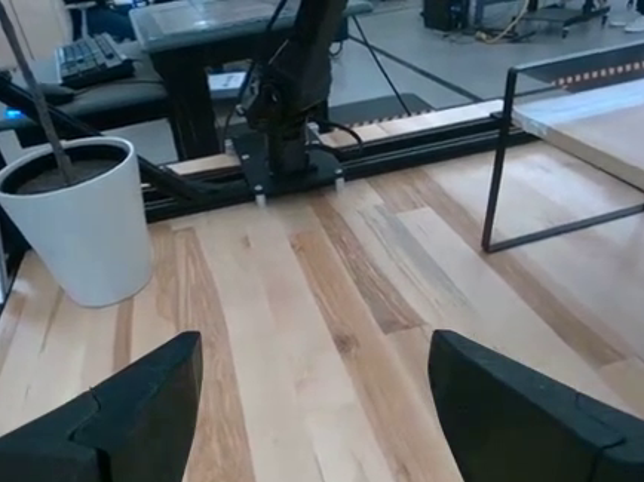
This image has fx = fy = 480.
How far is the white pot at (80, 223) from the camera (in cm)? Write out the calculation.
Real size ≈ 11.2 cm
Edges: (22, 233), (142, 214)
Size in the image = sqrt((142 - 22)^2 + (233 - 214)^2) = 121 px
Distance from the camera = focal length * real size / size in the image = 480 * 11.2 / 121 = 44.4 cm
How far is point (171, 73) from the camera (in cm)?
94.5
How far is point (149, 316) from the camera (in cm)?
48.1
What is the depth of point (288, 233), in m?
0.574
